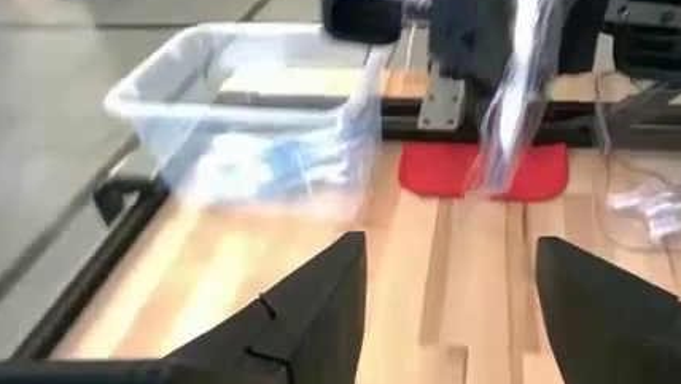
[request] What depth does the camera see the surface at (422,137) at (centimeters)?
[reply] The camera is 63.2 cm from the surface at (422,137).
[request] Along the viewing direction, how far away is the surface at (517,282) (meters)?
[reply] The surface at (517,282) sits about 0.460 m away.
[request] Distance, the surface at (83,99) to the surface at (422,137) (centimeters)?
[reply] ~242.4 cm
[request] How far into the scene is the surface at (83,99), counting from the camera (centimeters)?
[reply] Looks like 262.3 cm.
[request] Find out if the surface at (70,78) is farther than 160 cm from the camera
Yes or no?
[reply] Yes.
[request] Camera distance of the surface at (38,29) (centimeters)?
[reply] I'd estimate 338.6 cm.
